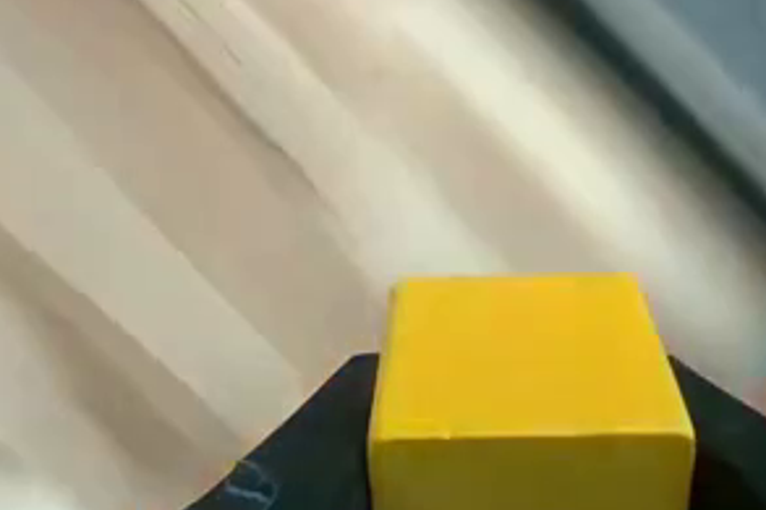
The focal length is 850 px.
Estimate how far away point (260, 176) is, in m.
0.338
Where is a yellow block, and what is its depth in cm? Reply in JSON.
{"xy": [529, 427], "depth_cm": 7.5}
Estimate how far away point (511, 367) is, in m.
0.083
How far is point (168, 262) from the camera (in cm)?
32.1
